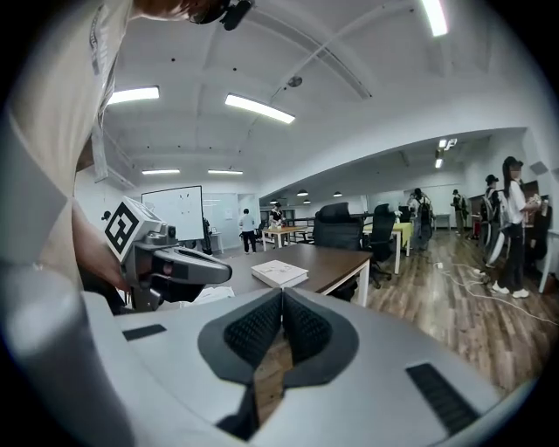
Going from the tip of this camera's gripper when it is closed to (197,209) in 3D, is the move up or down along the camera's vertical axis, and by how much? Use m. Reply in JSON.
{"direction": "up", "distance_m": 0.309}

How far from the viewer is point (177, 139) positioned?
2.922 meters

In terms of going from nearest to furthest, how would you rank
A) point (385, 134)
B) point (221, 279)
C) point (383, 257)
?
point (221, 279), point (383, 257), point (385, 134)

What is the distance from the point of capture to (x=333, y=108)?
8.012 ft

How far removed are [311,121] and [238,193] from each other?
388.3 cm

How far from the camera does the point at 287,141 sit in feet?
12.672

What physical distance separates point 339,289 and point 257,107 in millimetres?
2539

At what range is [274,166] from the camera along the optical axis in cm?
470.3

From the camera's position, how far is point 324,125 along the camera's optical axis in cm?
275.4

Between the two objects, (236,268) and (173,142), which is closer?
(236,268)

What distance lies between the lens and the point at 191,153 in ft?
11.951

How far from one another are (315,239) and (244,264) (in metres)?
0.792

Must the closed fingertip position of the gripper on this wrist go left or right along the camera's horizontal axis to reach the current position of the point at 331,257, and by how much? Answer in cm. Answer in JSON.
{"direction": "right", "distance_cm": 34.7}

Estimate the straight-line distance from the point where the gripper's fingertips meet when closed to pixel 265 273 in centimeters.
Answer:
55.3

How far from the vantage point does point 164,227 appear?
0.168 metres

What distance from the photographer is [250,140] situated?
151.58 inches

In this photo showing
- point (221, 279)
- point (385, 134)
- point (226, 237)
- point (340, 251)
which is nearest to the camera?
point (221, 279)

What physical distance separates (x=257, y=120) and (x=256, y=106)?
5.414 ft

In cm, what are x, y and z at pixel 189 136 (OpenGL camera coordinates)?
(-280.8, 261.8, -299.3)

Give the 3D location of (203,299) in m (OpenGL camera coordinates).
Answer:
(-0.275, -0.259, -0.374)

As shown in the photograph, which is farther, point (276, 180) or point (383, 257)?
point (276, 180)

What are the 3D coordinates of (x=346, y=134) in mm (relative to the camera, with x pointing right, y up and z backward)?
(1383, 1978, -2417)

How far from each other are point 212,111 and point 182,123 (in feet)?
3.075

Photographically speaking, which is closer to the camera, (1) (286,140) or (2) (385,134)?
(2) (385,134)

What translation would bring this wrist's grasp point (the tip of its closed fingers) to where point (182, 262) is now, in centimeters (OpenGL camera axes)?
(-12.0, 0.5, -3.3)

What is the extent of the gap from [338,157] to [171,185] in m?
5.581

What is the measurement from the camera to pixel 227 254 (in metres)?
4.208
